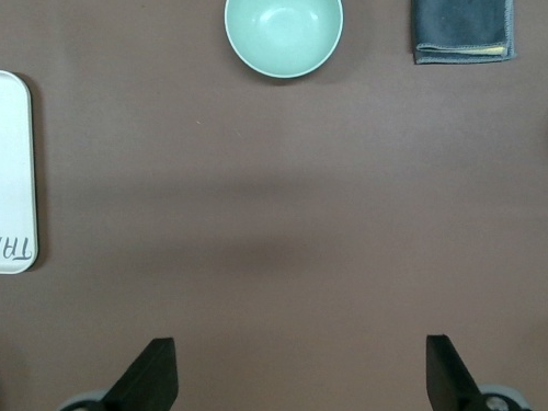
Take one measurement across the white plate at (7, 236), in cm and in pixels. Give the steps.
Physical size ~ 26.6 cm
Edge pixels: (7, 72), (7, 273)
Size in pixels = 273 - 72 = 201 px
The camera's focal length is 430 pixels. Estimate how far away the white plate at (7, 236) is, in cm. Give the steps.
Depth = focal length * physical size / size in pixels = 430 * 26.6 / 201 = 56.9 cm
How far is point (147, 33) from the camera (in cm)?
53.7
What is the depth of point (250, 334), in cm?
57.6
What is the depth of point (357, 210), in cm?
55.6
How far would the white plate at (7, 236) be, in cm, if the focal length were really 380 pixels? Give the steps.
Depth = focal length * physical size / size in pixels = 380 * 26.6 / 201 = 50.3 cm
